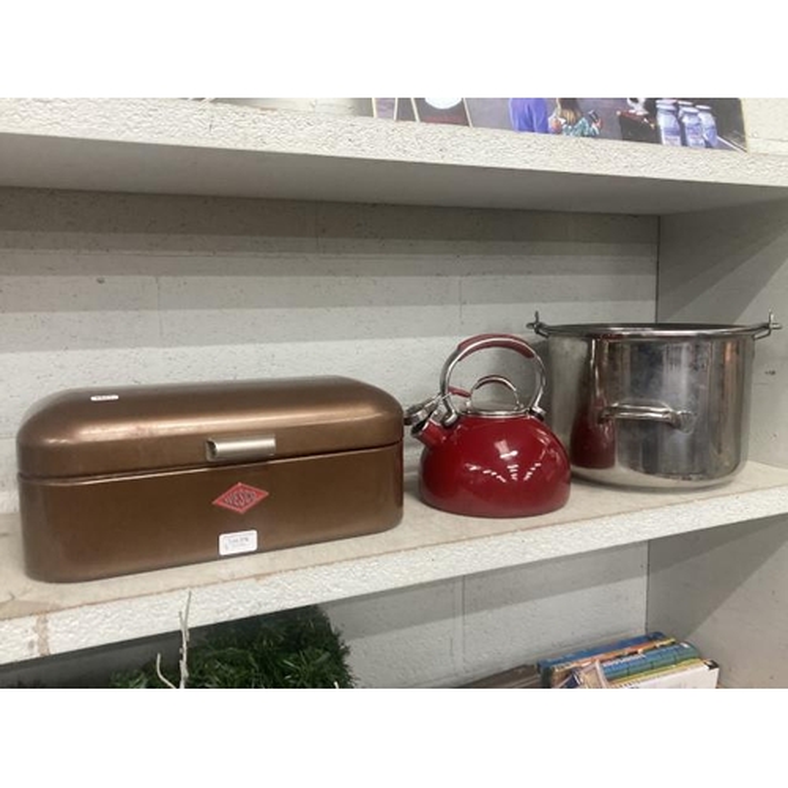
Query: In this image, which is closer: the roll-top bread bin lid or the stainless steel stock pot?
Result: The roll-top bread bin lid.
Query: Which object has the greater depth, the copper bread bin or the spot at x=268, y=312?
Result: The spot at x=268, y=312.
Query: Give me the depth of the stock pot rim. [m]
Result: 1.35 m.
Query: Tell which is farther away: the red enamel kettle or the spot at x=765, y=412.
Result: The spot at x=765, y=412.
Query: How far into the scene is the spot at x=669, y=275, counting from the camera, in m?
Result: 1.75 m.
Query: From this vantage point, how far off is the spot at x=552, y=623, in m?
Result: 1.79 m.
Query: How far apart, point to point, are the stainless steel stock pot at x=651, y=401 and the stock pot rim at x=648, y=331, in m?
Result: 0.09 m.
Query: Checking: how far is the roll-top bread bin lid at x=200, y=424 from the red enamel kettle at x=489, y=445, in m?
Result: 0.36 m.
